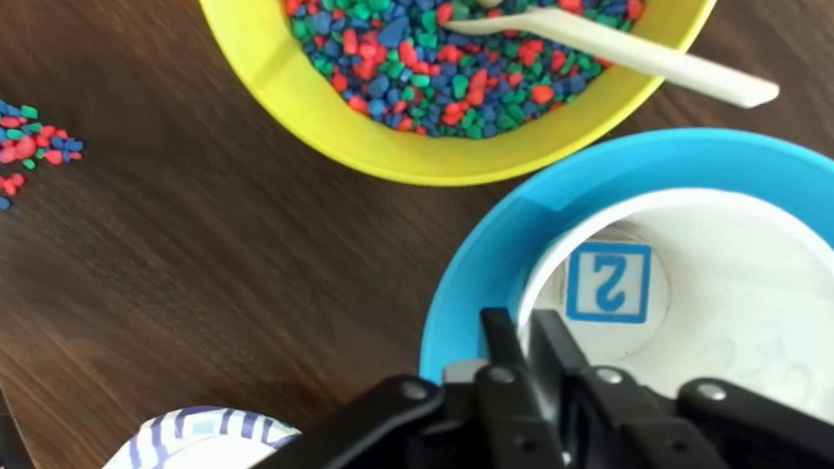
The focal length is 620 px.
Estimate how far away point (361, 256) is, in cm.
29.2
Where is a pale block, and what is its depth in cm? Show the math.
Position in the image: (611, 281)
Edges: (568, 279), (649, 285)
Size in pixels = √((649 - 568)² + (285 - 279)²) = 81 px
Physical size ≈ 3.3 cm
Depth = focal length · physical size / size in pixels = 620 · 3.3 / 81 = 25.3 cm
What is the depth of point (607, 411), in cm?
11.5
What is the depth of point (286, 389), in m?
0.315
